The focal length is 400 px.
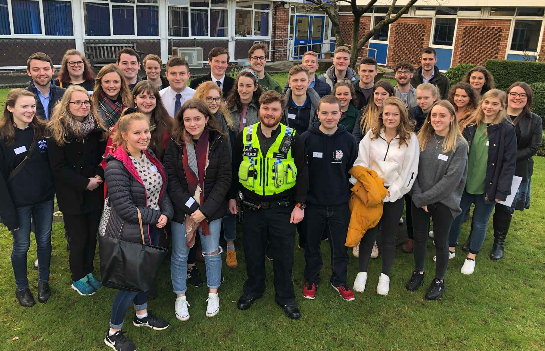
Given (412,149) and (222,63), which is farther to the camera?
(222,63)

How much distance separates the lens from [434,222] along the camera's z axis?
4.11m

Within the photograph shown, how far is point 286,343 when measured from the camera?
351cm

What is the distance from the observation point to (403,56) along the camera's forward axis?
21.5 meters

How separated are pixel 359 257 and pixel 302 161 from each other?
141 centimetres

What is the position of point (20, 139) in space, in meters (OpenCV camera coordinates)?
(-2.22, -0.31, 3.52)

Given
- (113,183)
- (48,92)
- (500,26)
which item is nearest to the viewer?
(113,183)

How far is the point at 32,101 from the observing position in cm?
354

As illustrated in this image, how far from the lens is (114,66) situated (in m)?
4.28

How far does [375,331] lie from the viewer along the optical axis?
12.1 ft

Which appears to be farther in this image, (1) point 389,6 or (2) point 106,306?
(1) point 389,6

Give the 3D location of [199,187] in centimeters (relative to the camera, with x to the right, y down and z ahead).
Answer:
(-66, 11, 364)

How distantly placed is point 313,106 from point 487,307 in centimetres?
279

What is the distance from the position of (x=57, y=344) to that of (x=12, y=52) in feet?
49.9

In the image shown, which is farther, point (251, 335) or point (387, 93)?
point (387, 93)

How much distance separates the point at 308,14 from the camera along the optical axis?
936 inches

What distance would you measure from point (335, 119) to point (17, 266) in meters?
3.29

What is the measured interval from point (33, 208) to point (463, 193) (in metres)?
4.50

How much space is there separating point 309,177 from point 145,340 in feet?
6.80

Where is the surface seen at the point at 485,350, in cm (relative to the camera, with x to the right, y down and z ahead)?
(184, 151, 349)

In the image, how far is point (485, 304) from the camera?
13.5 ft

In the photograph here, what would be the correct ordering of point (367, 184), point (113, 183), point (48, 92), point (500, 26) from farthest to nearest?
1. point (500, 26)
2. point (48, 92)
3. point (367, 184)
4. point (113, 183)

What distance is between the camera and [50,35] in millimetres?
15608
